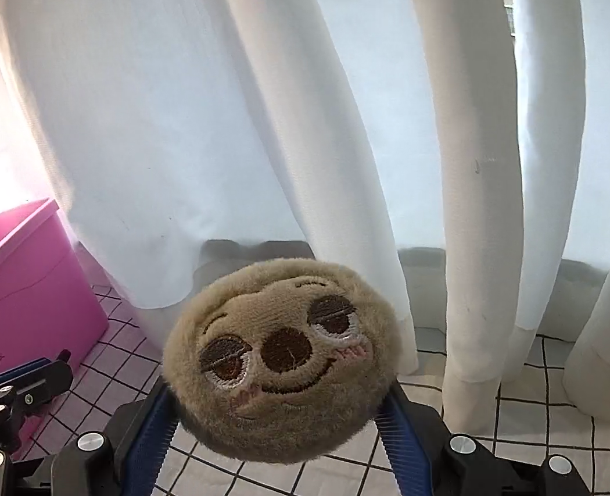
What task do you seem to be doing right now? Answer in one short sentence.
I seem to be holding a brown plush sloth face in my gripper, perhaps to move it somewhere.
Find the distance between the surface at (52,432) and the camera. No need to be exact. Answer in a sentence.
Looking through the camera, the surface at (52,432) is about 28 cm away.
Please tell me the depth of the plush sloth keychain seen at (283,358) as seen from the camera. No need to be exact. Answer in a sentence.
Along the camera's viewing axis, the plush sloth keychain seen at (283,358) is 9 cm out.
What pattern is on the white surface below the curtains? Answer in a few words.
A grid of dark lines
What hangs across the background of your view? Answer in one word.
Curtains
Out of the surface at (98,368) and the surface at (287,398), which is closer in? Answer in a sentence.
Out of the surface at (98,368) and the surface at (287,398), closest to the camera is the surface at (287,398).
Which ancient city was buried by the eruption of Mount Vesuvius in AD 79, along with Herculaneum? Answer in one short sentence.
The city of Pompeii was buried by that eruption.
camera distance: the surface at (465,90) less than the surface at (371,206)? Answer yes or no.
Yes.
